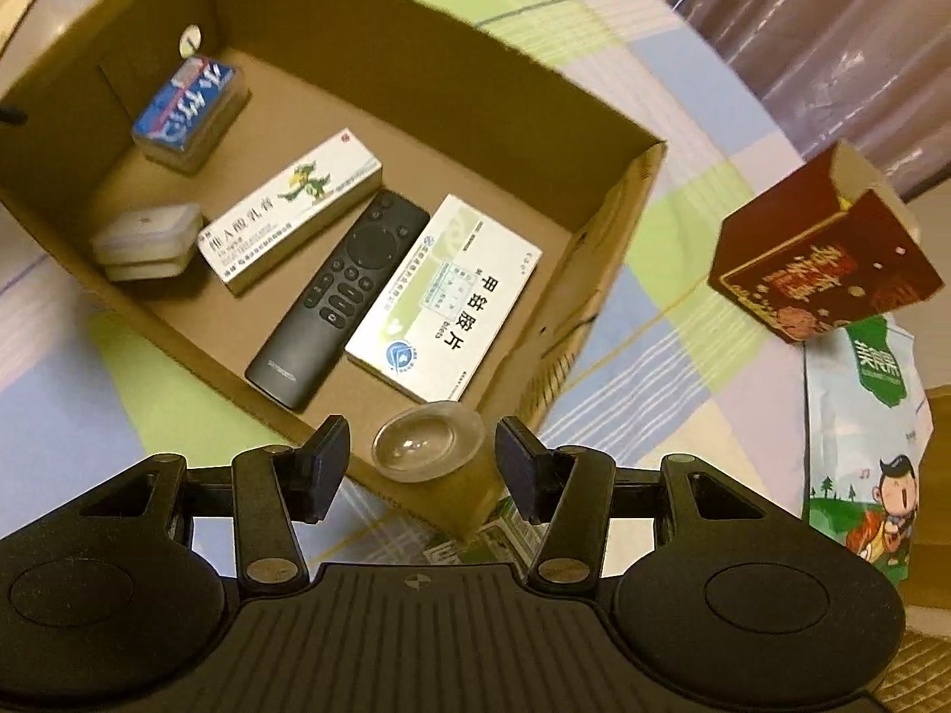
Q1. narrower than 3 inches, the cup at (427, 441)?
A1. yes

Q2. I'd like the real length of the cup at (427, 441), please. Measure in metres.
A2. 0.056 metres

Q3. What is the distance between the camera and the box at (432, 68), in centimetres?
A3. 27.2 centimetres

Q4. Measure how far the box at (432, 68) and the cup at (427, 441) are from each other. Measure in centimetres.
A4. 21.0 centimetres

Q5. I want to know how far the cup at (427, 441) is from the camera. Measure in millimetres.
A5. 237 millimetres

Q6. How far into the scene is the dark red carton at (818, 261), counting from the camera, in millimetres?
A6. 247 millimetres

